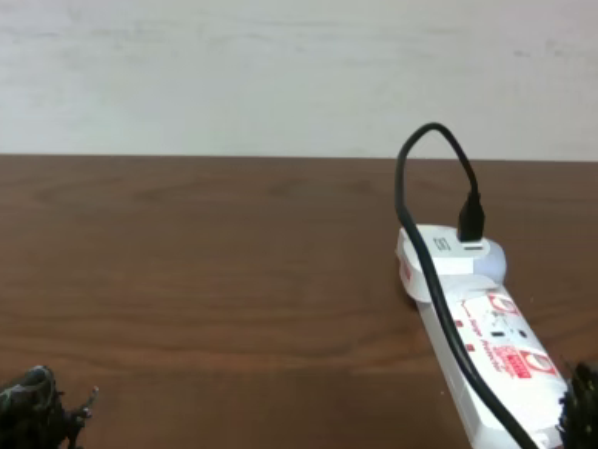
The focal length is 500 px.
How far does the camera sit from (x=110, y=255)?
43.1 centimetres

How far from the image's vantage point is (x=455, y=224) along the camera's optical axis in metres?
0.481

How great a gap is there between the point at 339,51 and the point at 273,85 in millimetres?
83

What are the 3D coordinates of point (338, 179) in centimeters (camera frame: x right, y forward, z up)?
(4.5, 56.5, 5.0)

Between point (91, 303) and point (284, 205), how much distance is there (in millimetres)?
209

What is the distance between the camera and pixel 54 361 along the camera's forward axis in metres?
0.325

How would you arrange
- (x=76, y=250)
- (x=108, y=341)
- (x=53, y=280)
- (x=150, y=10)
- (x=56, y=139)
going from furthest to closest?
(x=56, y=139)
(x=150, y=10)
(x=76, y=250)
(x=53, y=280)
(x=108, y=341)

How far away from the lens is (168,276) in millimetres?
404

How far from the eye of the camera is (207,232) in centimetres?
46.4

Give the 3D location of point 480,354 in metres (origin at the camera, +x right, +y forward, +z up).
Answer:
(0.109, 0.296, -0.078)

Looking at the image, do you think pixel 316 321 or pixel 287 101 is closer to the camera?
pixel 316 321

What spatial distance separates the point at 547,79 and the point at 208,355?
0.497 m

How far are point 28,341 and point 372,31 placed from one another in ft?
1.462

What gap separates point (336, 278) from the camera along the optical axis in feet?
1.328

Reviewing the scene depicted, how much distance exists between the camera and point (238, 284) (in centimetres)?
39.6

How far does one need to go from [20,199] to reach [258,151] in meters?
0.265

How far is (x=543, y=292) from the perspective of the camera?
1.284ft

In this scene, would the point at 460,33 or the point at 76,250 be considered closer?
the point at 76,250

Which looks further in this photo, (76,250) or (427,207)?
(427,207)

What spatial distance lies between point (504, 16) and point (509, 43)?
3.1 cm

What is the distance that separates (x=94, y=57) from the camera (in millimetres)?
557

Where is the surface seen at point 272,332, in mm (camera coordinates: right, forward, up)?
(-19, 348, -75)

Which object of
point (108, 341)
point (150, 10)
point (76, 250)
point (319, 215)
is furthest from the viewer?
point (150, 10)
